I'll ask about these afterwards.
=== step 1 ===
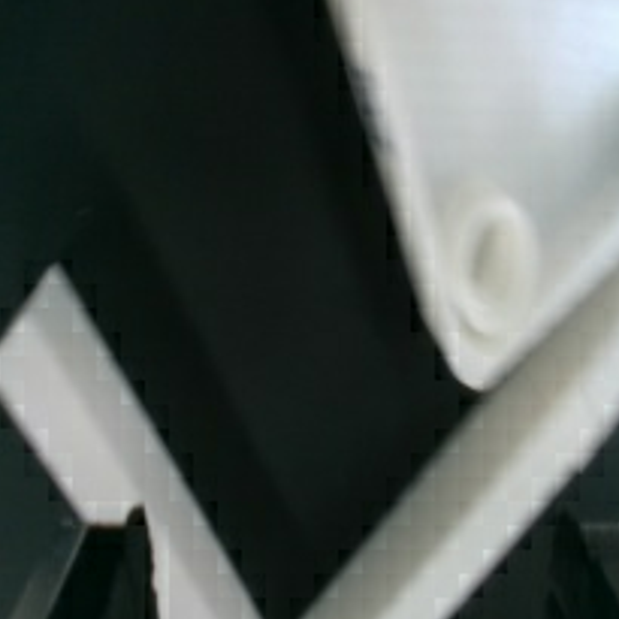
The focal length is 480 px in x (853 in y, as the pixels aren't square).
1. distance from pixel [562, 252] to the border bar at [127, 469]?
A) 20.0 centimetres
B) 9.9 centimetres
A) 20.0 centimetres
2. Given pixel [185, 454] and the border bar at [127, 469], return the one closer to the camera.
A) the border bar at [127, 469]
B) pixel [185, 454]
A) the border bar at [127, 469]
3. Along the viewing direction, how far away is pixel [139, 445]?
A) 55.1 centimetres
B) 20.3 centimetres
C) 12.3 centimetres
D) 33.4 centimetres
B) 20.3 centimetres
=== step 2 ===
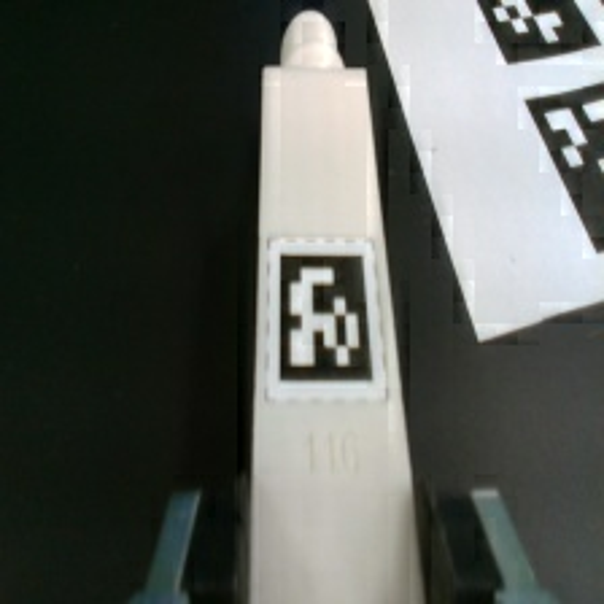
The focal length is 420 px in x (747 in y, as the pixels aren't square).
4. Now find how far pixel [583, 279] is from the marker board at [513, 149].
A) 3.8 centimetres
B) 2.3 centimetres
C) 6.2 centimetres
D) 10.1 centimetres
A) 3.8 centimetres
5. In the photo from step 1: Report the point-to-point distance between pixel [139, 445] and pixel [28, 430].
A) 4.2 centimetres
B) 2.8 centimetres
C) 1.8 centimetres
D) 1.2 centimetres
A) 4.2 centimetres
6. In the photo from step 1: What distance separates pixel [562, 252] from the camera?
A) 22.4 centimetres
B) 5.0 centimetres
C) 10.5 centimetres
A) 22.4 centimetres
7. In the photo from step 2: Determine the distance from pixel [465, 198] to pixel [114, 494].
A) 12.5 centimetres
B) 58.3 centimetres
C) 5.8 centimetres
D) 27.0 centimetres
A) 12.5 centimetres
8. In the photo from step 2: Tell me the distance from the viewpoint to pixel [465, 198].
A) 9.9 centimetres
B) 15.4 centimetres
B) 15.4 centimetres
